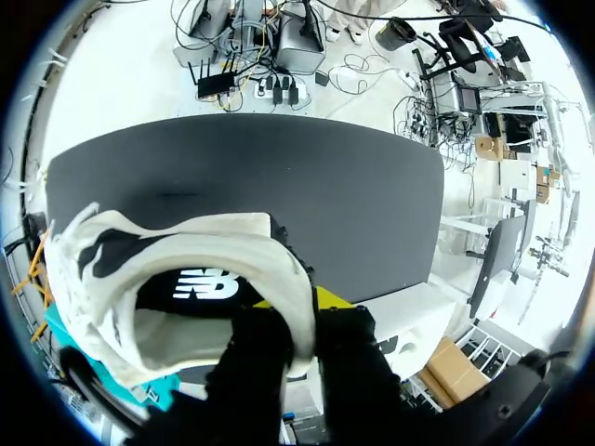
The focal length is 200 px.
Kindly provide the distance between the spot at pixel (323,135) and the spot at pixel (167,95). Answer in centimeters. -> 104.4
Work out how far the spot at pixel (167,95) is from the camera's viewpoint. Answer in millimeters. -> 744
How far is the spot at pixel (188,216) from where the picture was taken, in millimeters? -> 309
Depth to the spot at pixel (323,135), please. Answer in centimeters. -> 34.5
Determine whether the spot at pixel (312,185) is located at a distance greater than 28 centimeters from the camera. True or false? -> True.
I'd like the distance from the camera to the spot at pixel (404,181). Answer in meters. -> 0.411
